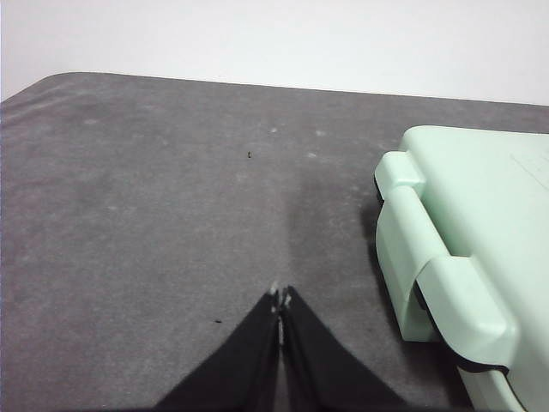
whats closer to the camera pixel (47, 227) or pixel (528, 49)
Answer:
pixel (47, 227)
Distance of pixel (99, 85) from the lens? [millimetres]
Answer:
622mm
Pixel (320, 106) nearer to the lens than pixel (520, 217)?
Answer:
no
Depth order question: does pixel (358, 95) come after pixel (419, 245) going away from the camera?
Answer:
yes
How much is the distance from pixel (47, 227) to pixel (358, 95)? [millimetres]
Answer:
527mm
